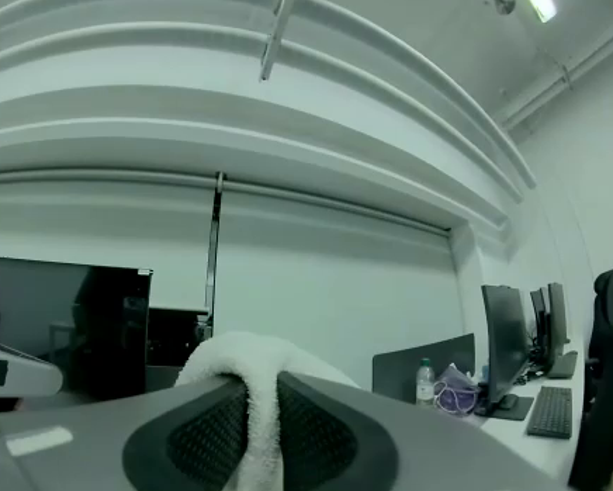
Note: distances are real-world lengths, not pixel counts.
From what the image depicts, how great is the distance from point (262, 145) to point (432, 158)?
3.105ft

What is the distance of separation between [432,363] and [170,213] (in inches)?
43.15

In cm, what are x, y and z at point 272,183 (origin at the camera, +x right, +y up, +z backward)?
(-14.1, 26.5, -87.9)

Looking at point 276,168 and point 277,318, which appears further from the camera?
point 276,168

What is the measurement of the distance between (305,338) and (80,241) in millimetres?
913

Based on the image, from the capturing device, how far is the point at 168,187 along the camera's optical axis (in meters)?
0.711

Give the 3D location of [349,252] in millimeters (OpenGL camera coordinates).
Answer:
(192, -30, -950)

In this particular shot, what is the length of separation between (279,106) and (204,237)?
0.568 m

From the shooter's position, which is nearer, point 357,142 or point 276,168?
point 276,168

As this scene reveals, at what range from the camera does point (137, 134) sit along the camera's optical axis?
0.543m

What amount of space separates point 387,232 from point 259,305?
0.763 meters

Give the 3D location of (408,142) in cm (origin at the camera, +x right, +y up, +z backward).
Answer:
(53.8, 53.4, -103.5)

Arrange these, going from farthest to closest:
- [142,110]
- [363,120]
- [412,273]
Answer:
[412,273]
[363,120]
[142,110]

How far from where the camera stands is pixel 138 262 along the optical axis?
1.894 feet

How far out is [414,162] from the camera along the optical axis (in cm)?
104.3

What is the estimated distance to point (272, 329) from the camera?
0.695 metres

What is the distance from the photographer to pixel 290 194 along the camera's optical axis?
0.902m

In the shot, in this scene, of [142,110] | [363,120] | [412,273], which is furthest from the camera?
[412,273]

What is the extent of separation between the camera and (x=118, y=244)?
1.848 feet

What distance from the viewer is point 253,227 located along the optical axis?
0.806m

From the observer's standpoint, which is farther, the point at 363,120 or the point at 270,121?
the point at 363,120

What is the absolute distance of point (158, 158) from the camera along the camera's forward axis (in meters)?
0.642

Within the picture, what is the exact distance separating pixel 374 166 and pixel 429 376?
0.895 meters
